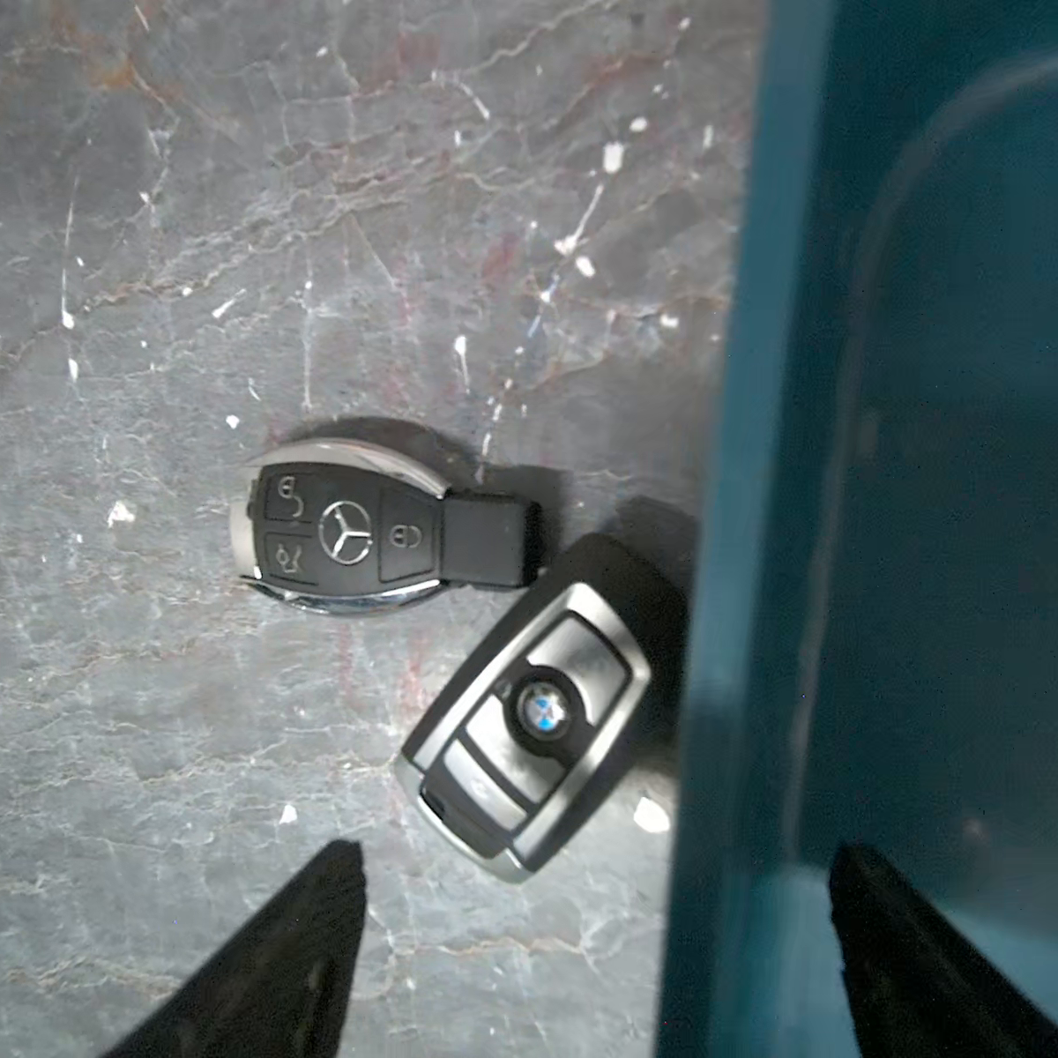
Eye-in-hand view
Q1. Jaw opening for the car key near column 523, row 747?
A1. ~3.6 cm

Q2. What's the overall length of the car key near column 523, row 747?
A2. ~6.7 cm

